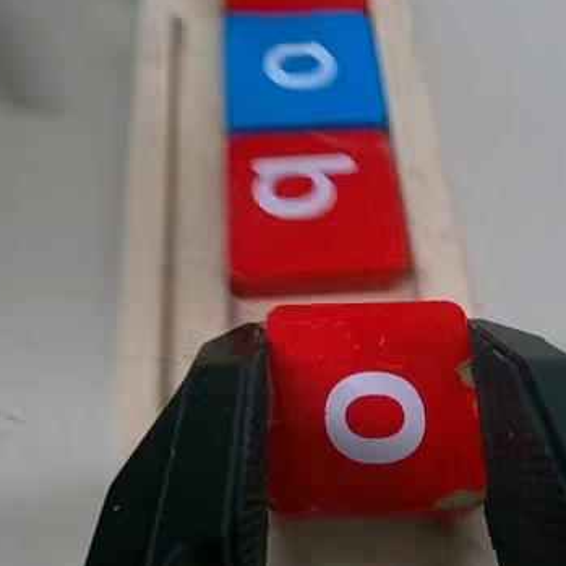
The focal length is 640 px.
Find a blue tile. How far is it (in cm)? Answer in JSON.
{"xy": [302, 70], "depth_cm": 12.7}
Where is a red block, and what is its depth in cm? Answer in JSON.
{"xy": [373, 427], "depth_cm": 8.9}
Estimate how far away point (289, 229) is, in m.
0.111
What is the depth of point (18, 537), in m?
0.093
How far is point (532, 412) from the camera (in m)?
0.072
